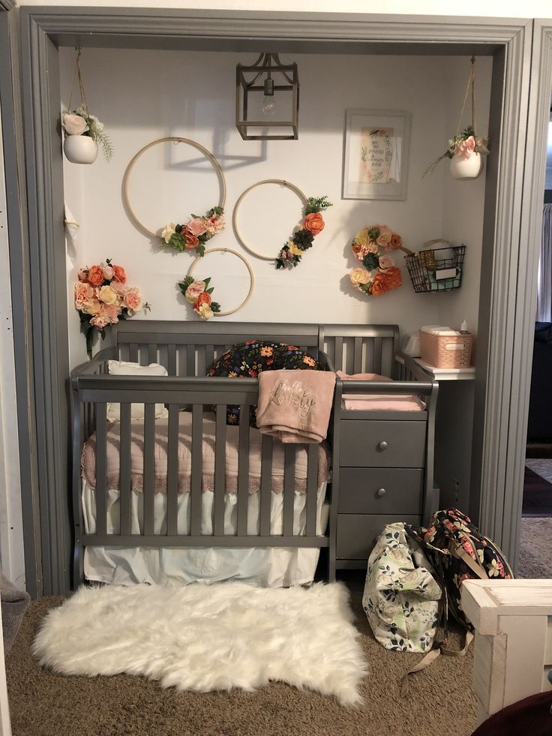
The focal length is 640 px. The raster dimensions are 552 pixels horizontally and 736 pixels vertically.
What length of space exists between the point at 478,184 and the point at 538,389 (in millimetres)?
2448

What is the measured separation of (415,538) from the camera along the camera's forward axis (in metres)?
2.33

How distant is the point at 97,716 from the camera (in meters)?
1.79

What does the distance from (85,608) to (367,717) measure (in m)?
1.05

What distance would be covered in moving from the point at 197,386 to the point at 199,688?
100 centimetres

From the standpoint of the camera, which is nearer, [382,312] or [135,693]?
[135,693]

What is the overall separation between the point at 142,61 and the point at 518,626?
292cm

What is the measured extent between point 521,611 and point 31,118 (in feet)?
6.81

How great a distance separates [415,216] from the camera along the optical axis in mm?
3213

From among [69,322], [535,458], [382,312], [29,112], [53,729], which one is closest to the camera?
[53,729]

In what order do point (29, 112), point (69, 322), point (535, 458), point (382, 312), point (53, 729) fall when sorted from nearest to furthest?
point (53, 729) → point (29, 112) → point (69, 322) → point (382, 312) → point (535, 458)

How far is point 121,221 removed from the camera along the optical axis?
3148 millimetres

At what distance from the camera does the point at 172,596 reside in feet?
7.73

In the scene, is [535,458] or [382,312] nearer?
[382,312]

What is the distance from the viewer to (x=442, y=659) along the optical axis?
208 centimetres

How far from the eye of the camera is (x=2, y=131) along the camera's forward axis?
214 cm

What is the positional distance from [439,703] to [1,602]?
4.20 ft

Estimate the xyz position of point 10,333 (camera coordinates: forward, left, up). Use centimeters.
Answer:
(222, 92, 12)

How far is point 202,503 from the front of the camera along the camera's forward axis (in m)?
2.48

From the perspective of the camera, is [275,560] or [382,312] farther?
[382,312]

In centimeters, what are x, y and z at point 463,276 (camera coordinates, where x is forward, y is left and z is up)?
(286, -83, 41)

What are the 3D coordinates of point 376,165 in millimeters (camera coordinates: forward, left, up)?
(3146, -490, 991)

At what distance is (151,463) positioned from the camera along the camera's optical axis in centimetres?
242
